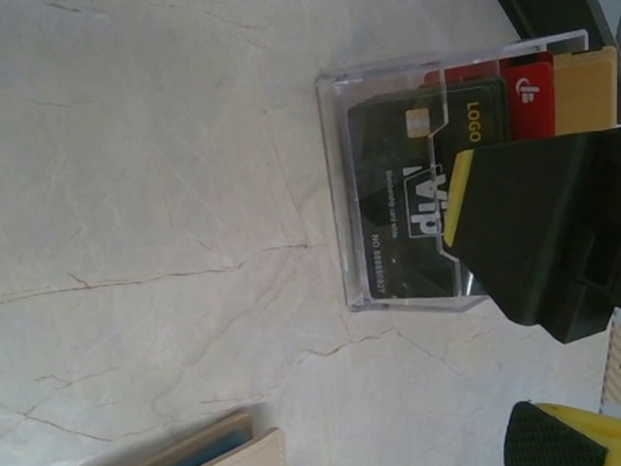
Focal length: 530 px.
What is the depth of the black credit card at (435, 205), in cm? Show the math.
Physical size ≈ 8.5 cm
Endpoints: (425, 88), (443, 296)
Apparent size = √((443 - 425)² + (296 - 88)²) = 209 px
Distance = focal length · physical size / apparent size = 530 · 8.5 / 209 = 21.6 cm
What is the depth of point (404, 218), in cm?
22.0
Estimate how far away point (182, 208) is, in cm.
17.9
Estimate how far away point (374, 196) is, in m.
0.226
